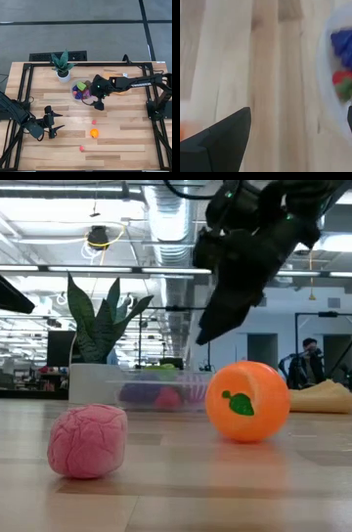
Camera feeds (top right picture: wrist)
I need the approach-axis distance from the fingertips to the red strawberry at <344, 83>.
Roughly 7.6 cm.
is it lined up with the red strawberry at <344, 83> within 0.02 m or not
no
